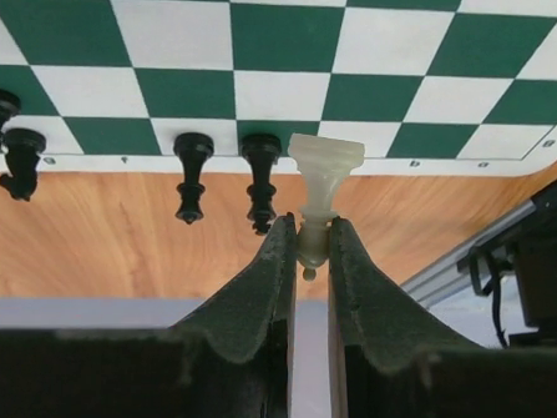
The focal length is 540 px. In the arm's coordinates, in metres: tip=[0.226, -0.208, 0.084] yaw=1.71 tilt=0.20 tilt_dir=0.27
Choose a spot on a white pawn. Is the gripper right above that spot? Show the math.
White pawn: at (327, 157)
Spot straight below the gripper: (311, 26)
Gap right in the picture ≈ 0.003 m
Gap up in the picture ≈ 0.021 m, after correcting for the viewing angle (in raw pixels, the point is below the landing spot)
Picture right, in the arm's axes = (cos(yaw), sin(yaw)) = (cos(1.71), sin(1.71)) = (-0.139, 0.990)
Picture up, in the arm's axes = (-sin(yaw), cos(yaw)) = (-0.990, -0.139)
Move = gap right · picture right + gap up · picture up = 0.003 · (-0.139, 0.990) + 0.021 · (-0.990, -0.139) = (-0.021, 0.000) m
Goal = tip + move = (0.226, -0.208) + (-0.021, 0.000) = (0.205, -0.208) m
Length of the move = √((-0.021)² + 0.000²) = 0.021 m
Lined up (within 0.02 m)? 0.021 ≥ 0.02, so no
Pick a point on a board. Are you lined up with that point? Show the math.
Board: at (425, 8)
Spot straight below the gripper: (311, 26)
Gap right in the picture ≈ 0.037 m
Gap up in the picture ≈ 0.008 m
Picture right, in the arm's axes = (cos(yaw), sin(yaw)) = (cos(1.71), sin(1.71)) = (-0.139, 0.990)
Picture up, in the arm's axes = (-sin(yaw), cos(yaw)) = (-0.990, -0.139)
Move = gap right · picture right + gap up · picture up = 0.037 · (-0.139, 0.990) + 0.008 · (-0.990, -0.139) = (-0.013, 0.036) m
Goal = tip + move = (0.226, -0.208) + (-0.013, 0.036) = (0.213, -0.172) m
Length of the move = √((-0.013)² + 0.036²) = 0.038 m
Lined up (within 0.02 m)? 0.038 ≥ 0.02, so no
